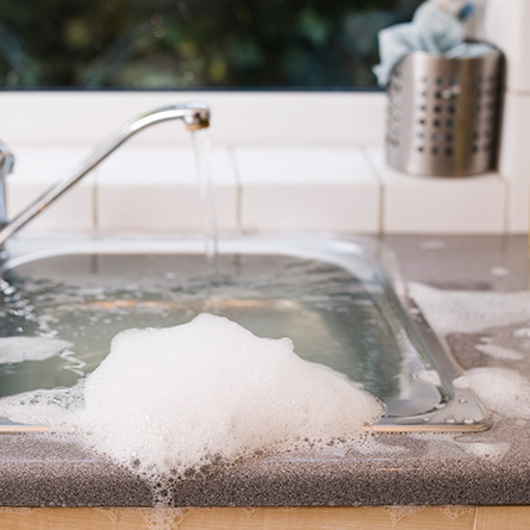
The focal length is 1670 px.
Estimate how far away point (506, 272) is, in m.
1.609
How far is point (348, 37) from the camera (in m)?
1.893
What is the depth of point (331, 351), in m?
1.459
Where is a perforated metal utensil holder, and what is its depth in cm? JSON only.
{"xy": [444, 114], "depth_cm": 170.9}
